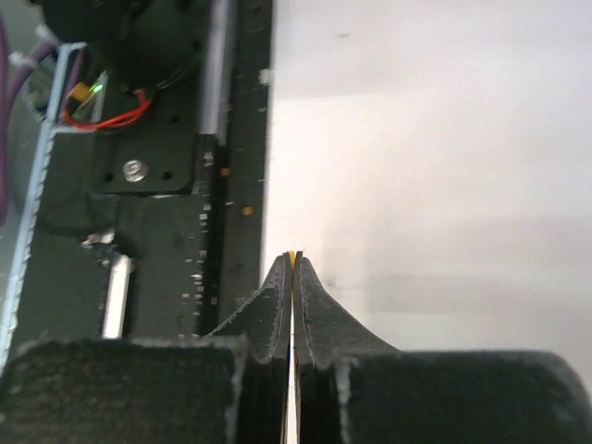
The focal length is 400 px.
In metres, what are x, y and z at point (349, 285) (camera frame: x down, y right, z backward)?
(0.037, 0.031, -0.233)

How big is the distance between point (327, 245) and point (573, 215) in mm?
143

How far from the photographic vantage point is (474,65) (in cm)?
26.0

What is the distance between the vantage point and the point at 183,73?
10.56 inches

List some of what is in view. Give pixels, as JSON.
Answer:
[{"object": "yellow key", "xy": [293, 254]}]

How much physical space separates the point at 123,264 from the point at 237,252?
0.232ft

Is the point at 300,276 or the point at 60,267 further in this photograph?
the point at 60,267

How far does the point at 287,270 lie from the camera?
0.13 meters

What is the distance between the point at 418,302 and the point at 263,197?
4.53 inches

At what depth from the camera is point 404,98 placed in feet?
0.85

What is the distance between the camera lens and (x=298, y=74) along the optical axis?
275 mm

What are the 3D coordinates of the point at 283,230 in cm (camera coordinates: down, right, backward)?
(0.5, -0.8, -24.7)

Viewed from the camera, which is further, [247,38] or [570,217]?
[247,38]

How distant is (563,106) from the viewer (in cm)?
24.6

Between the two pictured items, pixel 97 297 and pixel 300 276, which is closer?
pixel 300 276

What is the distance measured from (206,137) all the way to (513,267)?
0.20m

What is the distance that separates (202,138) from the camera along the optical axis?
0.869 ft

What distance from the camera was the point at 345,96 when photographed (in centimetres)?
26.6
